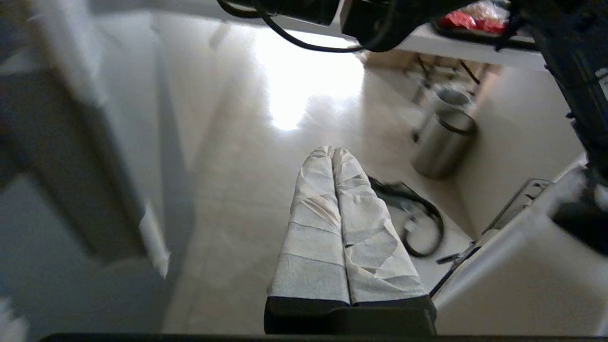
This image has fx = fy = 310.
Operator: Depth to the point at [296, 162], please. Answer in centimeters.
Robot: roughly 152.5cm
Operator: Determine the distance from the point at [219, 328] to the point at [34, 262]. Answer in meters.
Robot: roughly 0.644m
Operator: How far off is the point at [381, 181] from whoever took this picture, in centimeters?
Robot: roughly 155.7cm
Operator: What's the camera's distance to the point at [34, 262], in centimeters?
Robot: roughly 44.1cm
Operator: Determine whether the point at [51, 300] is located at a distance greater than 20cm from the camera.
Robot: yes
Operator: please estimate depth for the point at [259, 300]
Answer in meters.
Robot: roughly 1.044m
